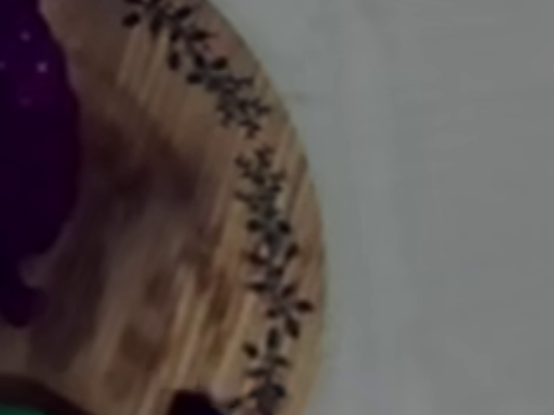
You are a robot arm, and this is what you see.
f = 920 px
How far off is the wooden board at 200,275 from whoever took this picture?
35.4 centimeters

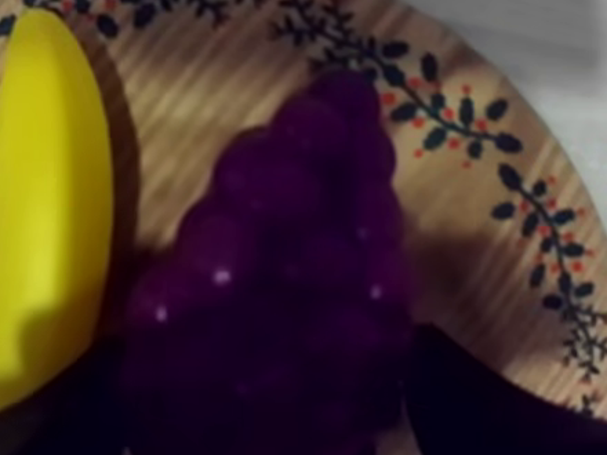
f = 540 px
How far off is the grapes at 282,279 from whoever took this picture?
10.2 centimeters

